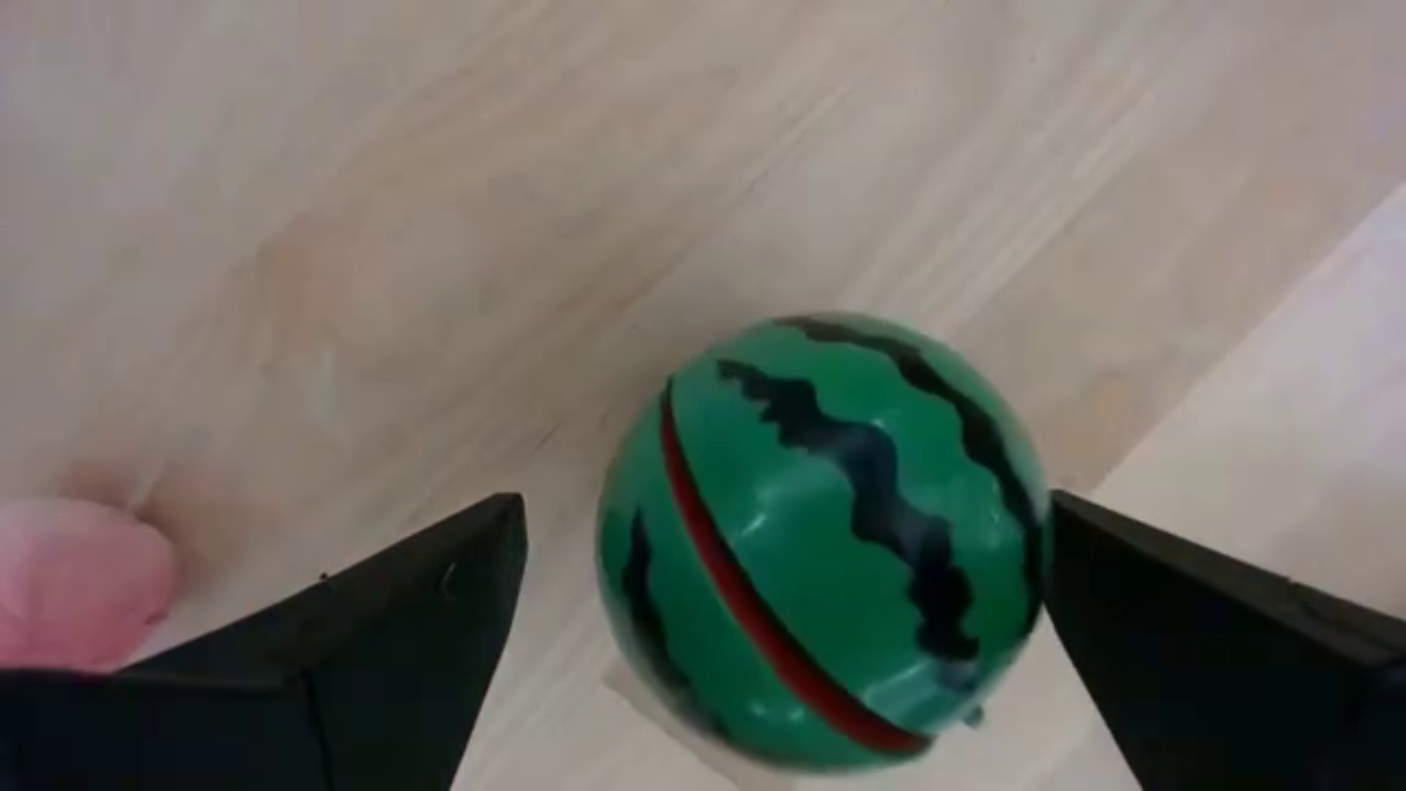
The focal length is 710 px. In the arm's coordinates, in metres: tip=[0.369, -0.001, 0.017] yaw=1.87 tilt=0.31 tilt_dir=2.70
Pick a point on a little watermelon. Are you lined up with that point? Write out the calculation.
Little watermelon: at (824, 539)
Going straight down, the gripper lands at: (773, 519)
Error right in the picture ≈ -0.003 m
Error up in the picture ≈ 0.006 m, after correcting for the viewing angle (in raw pixels, the point is below the landing spot)
Picture right, in the arm's axes = (cos(yaw), sin(yaw)) = (cos(1.87), sin(1.87)) = (-0.295, 0.956)
Picture up, in the arm's axes = (-sin(yaw), cos(yaw)) = (-0.956, -0.295)
Move = error right · picture right + error up · picture up = -0.003 · (-0.295, 0.956) + 0.006 · (-0.956, -0.295) = (-0.005, -0.005) m
Goal = tip + move = (0.369, -0.001) + (-0.005, -0.005) = (0.364, -0.006) m
Length of the move = √((-0.005)² + (-0.005)²) = 0.007 m
Lined up (within 0.02 m)? 0.007 < 0.02, so yes
